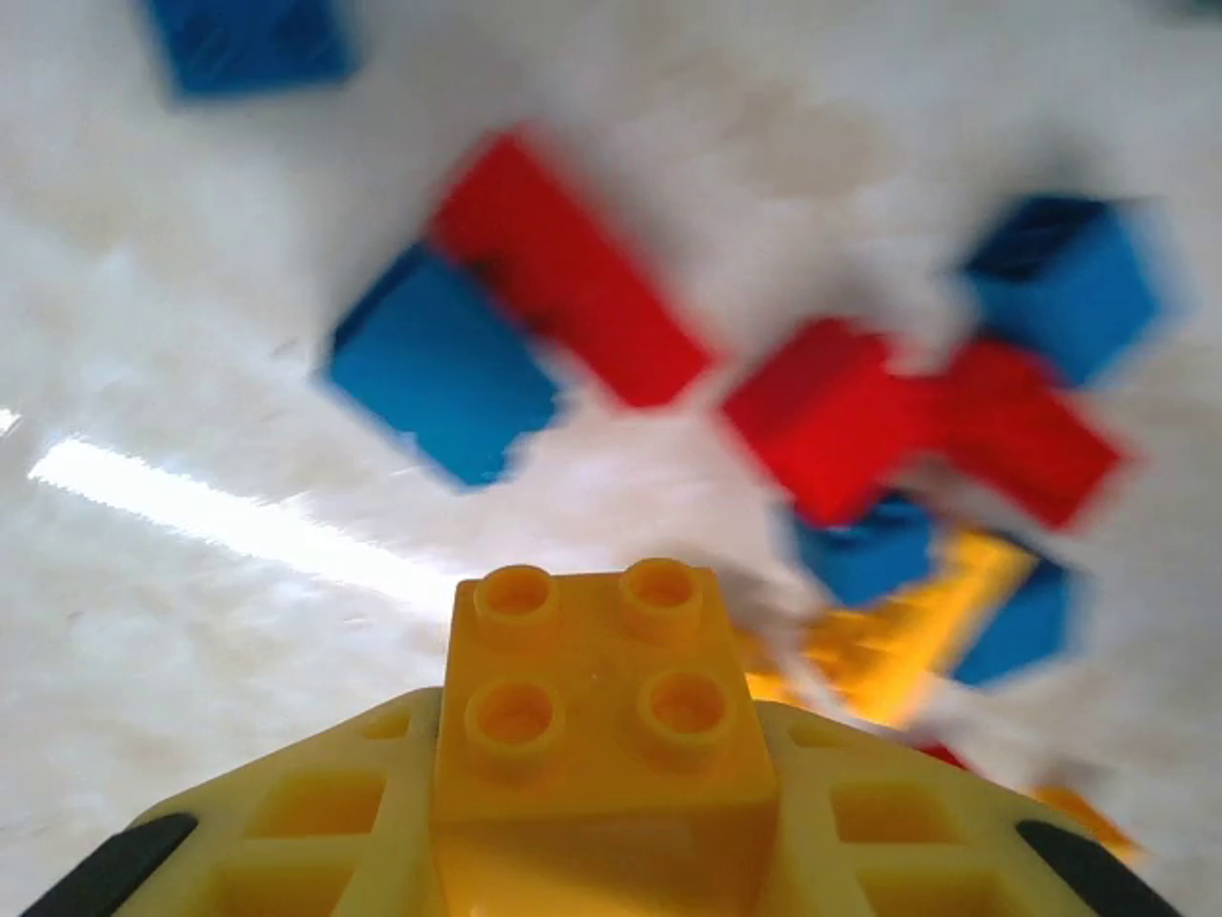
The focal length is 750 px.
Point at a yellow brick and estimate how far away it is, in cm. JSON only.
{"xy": [881, 658], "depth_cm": 21.4}
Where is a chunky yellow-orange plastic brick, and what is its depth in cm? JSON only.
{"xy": [604, 784], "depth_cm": 6.2}
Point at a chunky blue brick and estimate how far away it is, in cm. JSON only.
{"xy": [426, 352], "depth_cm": 14.2}
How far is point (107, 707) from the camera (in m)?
0.18
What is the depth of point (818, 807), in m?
0.07
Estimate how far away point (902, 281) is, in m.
0.20
